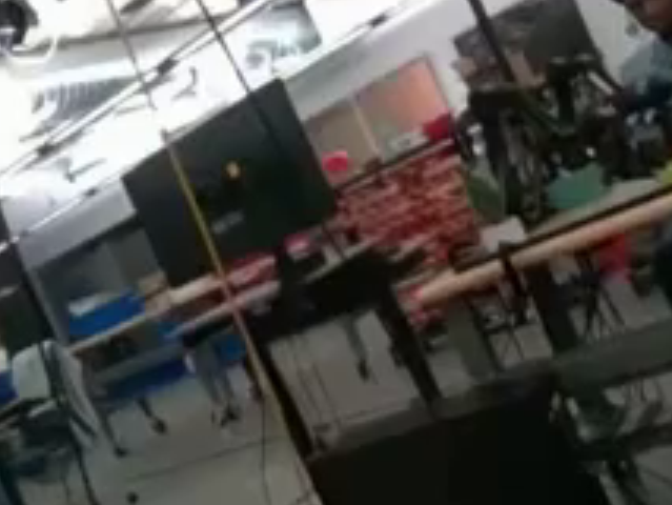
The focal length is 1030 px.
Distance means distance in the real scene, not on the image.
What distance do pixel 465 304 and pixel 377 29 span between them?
99.77 inches

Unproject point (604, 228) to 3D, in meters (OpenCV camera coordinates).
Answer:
(0.567, -0.041, 2.476)

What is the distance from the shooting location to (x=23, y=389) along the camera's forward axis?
4.335 m

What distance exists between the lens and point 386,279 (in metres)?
2.929

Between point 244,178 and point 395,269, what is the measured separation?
500 millimetres

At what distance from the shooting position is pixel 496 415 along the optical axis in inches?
94.33

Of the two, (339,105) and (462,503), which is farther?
(339,105)

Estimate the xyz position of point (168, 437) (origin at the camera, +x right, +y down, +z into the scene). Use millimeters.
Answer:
(-869, 961, 5265)

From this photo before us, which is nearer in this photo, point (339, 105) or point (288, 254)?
point (288, 254)

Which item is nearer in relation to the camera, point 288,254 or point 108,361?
point 288,254

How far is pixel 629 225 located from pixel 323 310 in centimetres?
78.5

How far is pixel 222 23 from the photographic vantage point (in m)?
4.909

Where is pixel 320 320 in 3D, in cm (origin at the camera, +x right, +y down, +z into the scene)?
(-5.2, 18.7, 285.7)

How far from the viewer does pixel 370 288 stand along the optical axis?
2.892 meters

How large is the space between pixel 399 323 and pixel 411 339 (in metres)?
0.055

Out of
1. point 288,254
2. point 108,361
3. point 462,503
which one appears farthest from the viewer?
point 108,361

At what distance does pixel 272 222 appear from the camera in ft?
9.108

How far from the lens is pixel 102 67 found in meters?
4.920

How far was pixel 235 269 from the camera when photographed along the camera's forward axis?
291.2cm

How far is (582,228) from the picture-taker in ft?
8.276

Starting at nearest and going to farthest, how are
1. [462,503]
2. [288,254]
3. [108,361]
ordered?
[462,503], [288,254], [108,361]

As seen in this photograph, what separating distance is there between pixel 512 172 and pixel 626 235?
0.432 metres

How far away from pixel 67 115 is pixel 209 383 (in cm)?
155.6
